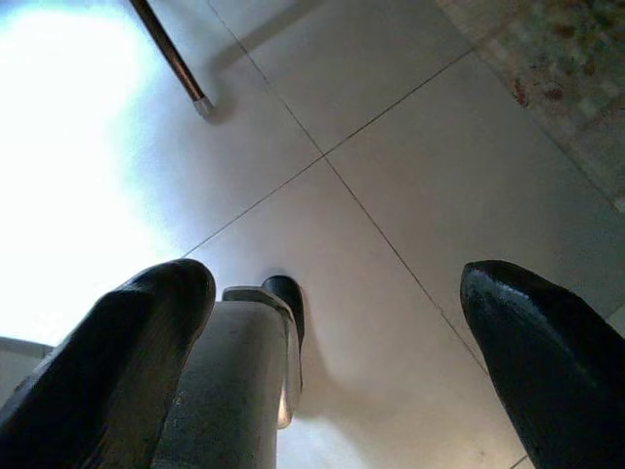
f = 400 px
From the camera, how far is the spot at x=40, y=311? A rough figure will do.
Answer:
around 64 centimetres
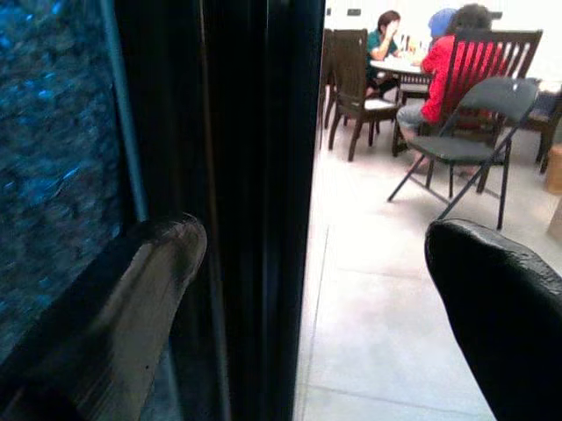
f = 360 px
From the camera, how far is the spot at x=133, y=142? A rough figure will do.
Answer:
around 11 centimetres
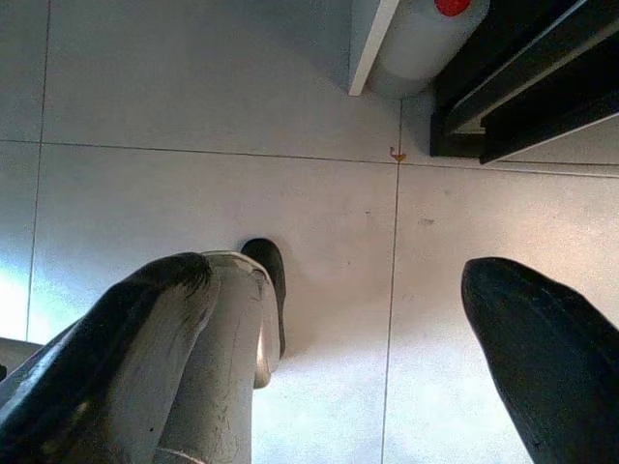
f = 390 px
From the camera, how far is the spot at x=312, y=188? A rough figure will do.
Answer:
around 64 centimetres
